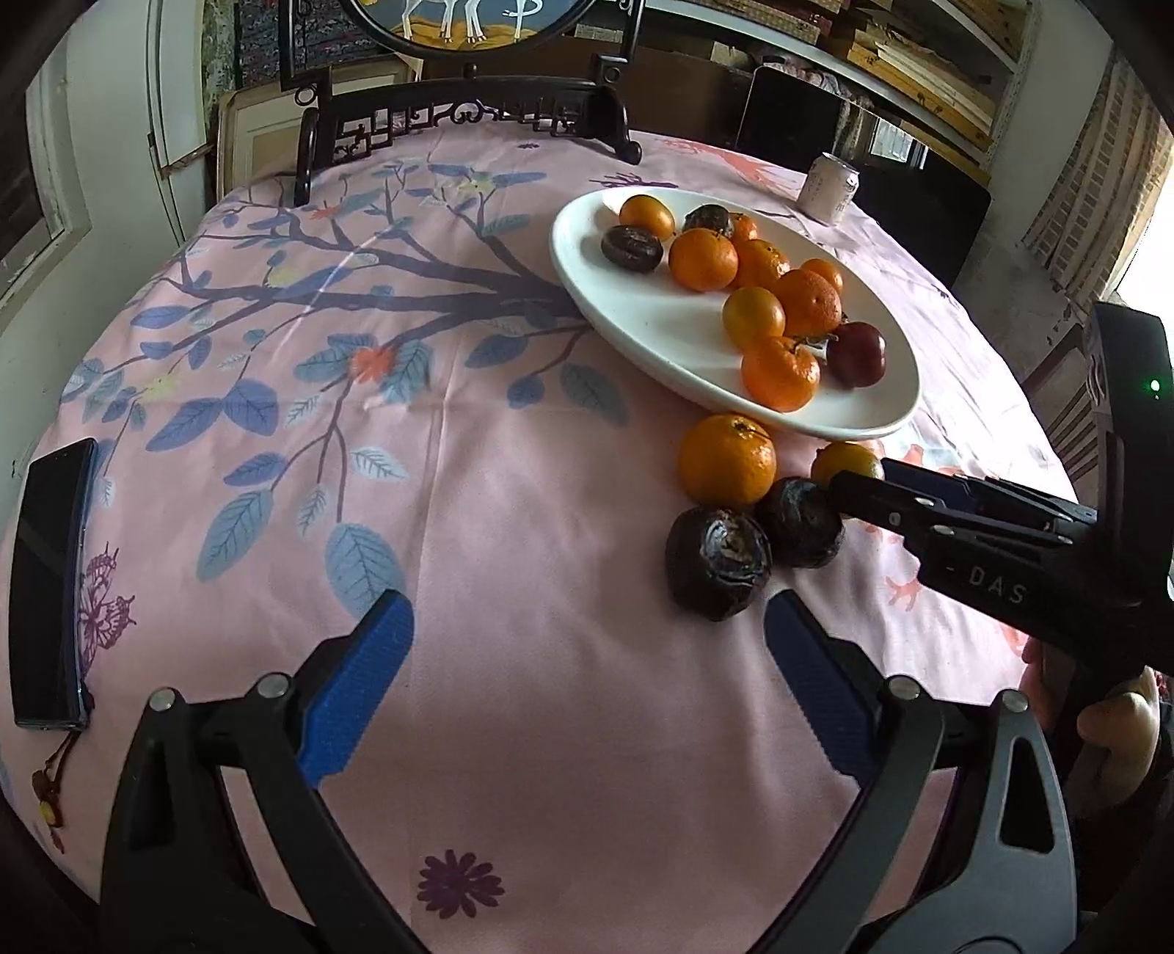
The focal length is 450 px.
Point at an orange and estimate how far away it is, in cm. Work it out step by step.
Pixel: (727, 465)
Edge pixels: (727, 414), (727, 507)
Apparent size = 507 - 414 = 93 px
True size ≈ 3.7 cm
Distance = focal length × true size / apparent size = 450 × 3.7 / 93 = 17.9 cm
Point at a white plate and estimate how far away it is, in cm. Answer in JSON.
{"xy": [666, 329], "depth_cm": 24.3}
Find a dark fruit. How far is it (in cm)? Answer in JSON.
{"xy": [715, 551], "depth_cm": 15.4}
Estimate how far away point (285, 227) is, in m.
0.285
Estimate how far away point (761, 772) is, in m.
0.124
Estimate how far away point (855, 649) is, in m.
0.079
